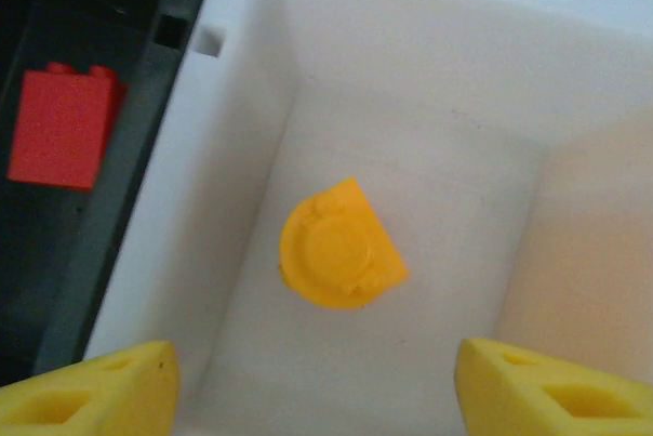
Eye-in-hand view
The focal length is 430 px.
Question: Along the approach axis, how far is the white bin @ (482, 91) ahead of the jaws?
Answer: 0.066m ahead.

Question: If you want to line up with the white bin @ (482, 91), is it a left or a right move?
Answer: Right, that's it.

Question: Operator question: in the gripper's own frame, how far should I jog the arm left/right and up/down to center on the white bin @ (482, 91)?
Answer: It's 0.052m right and 0.045m up in the gripper's frame.

